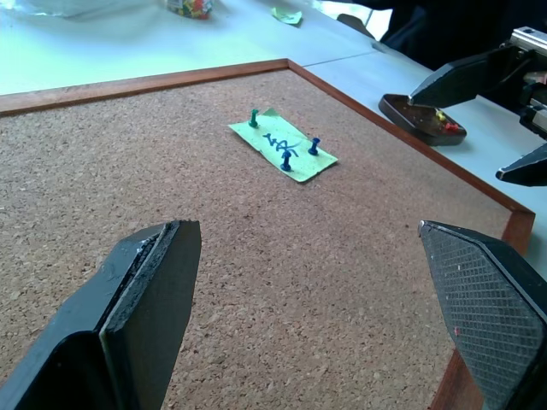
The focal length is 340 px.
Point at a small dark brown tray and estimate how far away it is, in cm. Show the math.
Location: (423, 120)
Edges: (383, 96), (460, 142)
Size in pixels = sqrt((460 - 383)**2 + (142 - 96)**2) = 90 px
Actual size ~ 10.3 cm
Depth = focal length * actual size / size in pixels = 340 * 10.3 / 90 = 38.9 cm
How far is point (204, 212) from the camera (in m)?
0.187
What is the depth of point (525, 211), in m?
0.287
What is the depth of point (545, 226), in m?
0.295
